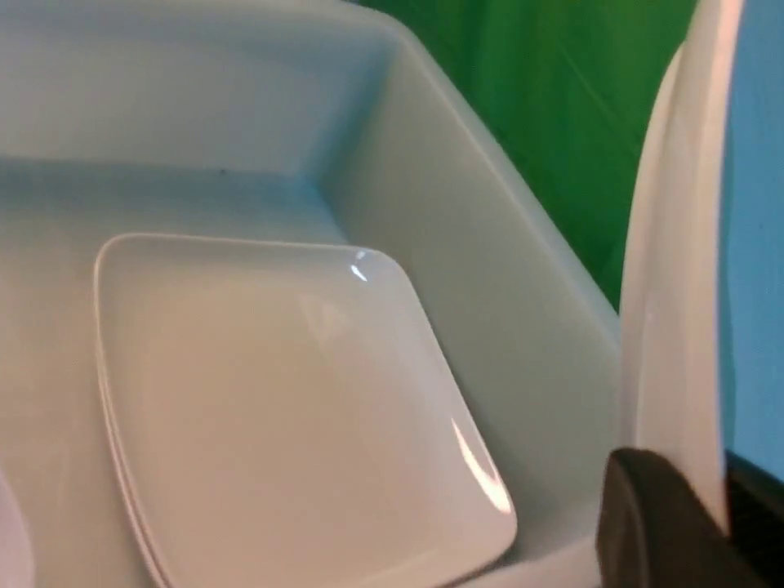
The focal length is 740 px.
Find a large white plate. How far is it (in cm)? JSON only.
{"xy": [307, 472], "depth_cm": 40.7}
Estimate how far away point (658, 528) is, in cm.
8.4
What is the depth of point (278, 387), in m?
0.43
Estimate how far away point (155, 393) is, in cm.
38.4
